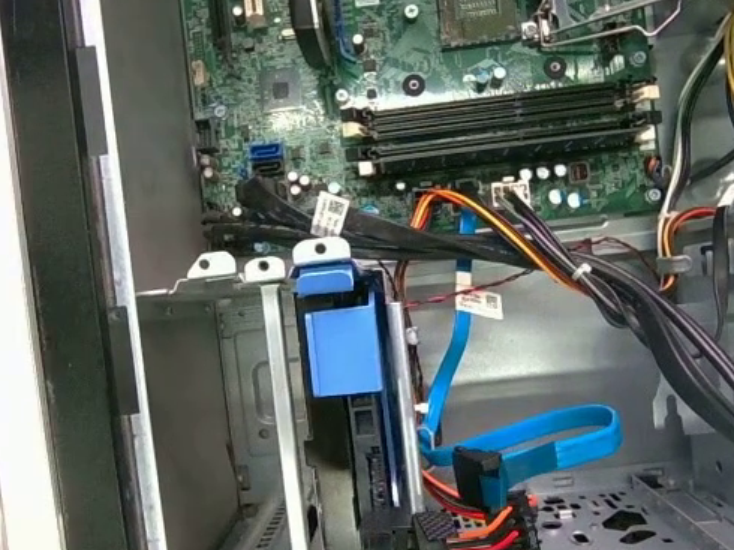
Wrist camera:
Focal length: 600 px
> Give me the range from the camera to the point at <598, 129>.
~0.313 metres.
> What distance separates the point at <510, 504> from the camera?
~0.184 metres.
> Which sits in front relative to the camera, the point at <270, 117> or the point at <66, 71>?
The point at <66, 71>.
> how much further is the point at <531, 120> than the point at <631, 291> from the cam
~0.060 metres.
> Can you tell how far the point at <605, 257> is from the camera?
~0.324 metres.
